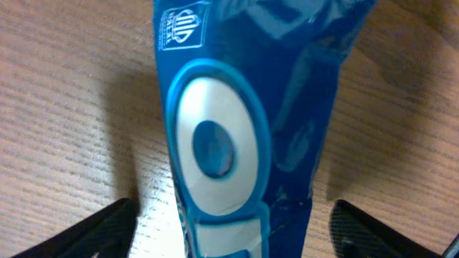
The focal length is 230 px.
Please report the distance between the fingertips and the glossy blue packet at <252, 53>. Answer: approx 7.0cm
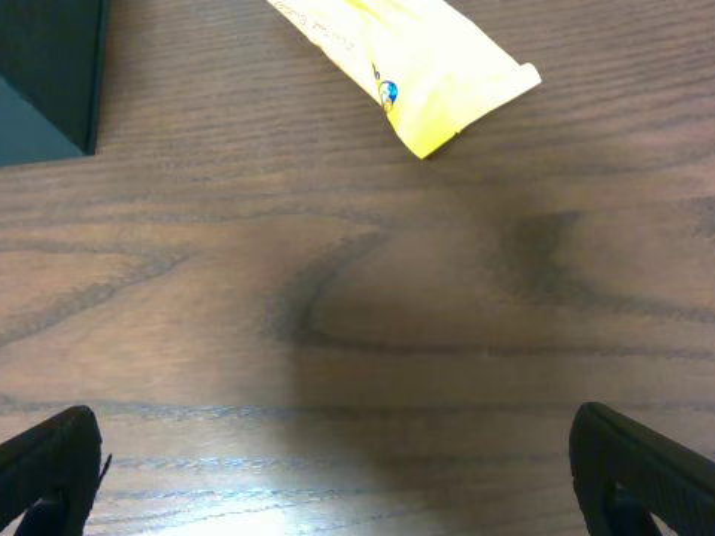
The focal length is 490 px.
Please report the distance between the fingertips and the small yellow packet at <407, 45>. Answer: approx 15.8cm
